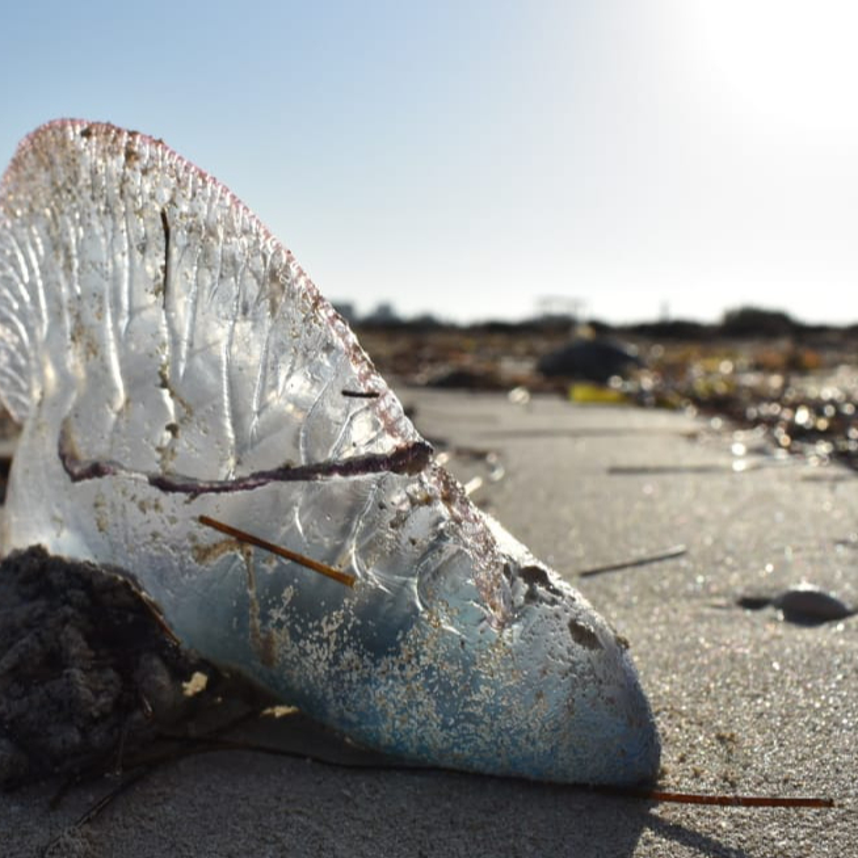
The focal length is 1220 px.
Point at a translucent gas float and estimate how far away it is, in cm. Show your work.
Position in the image: (272, 475)
Edge pixels: (0, 188), (584, 782)
Size in the image = √((584 - 0)² + (782 - 188)²) = 833 px
Physical size ≈ 17.6 cm
Distance = focal length × physical size / size in the image = 1220 × 17.6 / 833 = 25.8 cm
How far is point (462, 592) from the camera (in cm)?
24.2
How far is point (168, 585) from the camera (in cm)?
27.4
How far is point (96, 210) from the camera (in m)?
0.282
